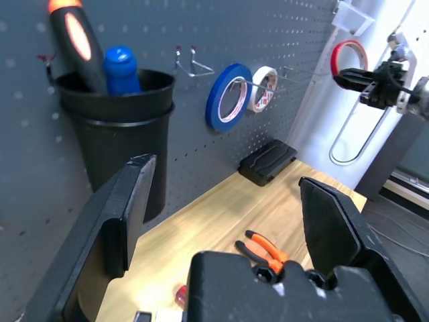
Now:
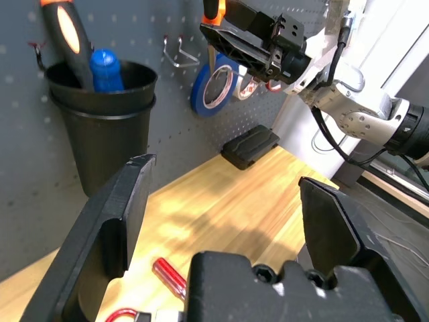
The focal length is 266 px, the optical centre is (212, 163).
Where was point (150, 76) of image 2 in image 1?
[167, 81]
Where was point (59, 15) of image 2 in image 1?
[68, 22]
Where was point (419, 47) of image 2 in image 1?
out of view
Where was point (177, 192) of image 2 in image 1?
[196, 213]
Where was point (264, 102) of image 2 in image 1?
[278, 115]
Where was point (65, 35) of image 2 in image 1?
[75, 43]
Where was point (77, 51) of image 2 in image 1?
[88, 59]
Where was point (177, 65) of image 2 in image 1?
[192, 75]
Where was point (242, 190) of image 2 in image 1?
[265, 208]
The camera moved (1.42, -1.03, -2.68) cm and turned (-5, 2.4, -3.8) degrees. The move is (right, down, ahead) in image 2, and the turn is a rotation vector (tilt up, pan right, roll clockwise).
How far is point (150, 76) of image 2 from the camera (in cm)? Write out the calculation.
In image 1: (167, 81)
Lens distortion: small
Corrected for the turn = (167, 81) rotated by (5, -2.4, 3.8) degrees = (160, 51)
Disparity in y = 51 - 76 = -25 px
Pixels from centre = 51 - 163 = -112 px
Depth = (focal length × move down - pixels from centre × move ahead) / disparity = (266 × (-1.03) - (-112) × (-2.68)) / (-25) = (-273.98 - 300.16) / (-25) = -574.14 / (-25) = 23.0 cm
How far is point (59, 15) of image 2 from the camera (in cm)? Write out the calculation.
In image 1: (68, 22)
Lens distortion: small
Corrected for the turn = (68, 22) rotated by (5, -2.4, 3.8) degrees = (56, -24)
Disparity in y = -24 - 15 = -39 px
Pixels from centre = -24 - 163 = -187 px
Depth = (focal length × move down - pixels from centre × move ahead) / disparity = (266 × (-1.03) - (-187) × (-2.68)) / (-39) = (-273.98 - 501.16) / (-39) = -775.14 / (-39) = 19.9 cm
